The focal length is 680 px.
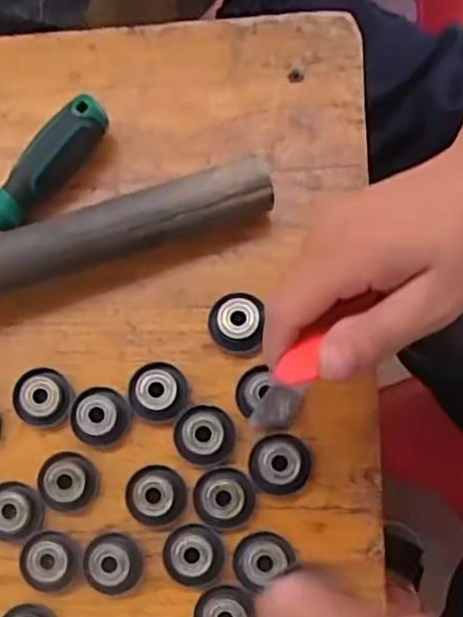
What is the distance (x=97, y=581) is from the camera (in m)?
0.332

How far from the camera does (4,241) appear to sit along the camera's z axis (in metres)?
0.362

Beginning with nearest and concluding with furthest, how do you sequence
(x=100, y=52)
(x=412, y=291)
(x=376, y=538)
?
(x=412, y=291), (x=376, y=538), (x=100, y=52)

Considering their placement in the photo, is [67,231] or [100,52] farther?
[100,52]

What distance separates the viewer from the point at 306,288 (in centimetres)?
28.7

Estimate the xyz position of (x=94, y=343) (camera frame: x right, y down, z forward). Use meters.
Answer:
(-0.077, 0.021, 0.380)

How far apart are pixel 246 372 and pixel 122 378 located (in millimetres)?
68

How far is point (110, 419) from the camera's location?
357 millimetres

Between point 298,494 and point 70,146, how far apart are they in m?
0.228

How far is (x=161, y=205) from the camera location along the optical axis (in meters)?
0.368

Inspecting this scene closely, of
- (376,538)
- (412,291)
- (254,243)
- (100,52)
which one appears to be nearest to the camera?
(412,291)

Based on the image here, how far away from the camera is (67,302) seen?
0.387 meters

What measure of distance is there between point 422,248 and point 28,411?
0.707ft

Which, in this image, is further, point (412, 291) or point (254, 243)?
point (254, 243)

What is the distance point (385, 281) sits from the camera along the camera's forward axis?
11.06 inches

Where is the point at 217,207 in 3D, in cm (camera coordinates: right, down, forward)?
(-0.8, -5.1, 37.3)

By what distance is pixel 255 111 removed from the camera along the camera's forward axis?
1.371 ft

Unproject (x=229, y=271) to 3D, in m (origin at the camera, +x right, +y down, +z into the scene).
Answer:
(-0.002, -0.019, 0.388)

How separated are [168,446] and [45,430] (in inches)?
2.72

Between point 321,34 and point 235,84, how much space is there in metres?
0.056

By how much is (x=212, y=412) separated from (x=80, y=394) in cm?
7.4

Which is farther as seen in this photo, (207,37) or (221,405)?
(207,37)

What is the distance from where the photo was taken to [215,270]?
0.388m
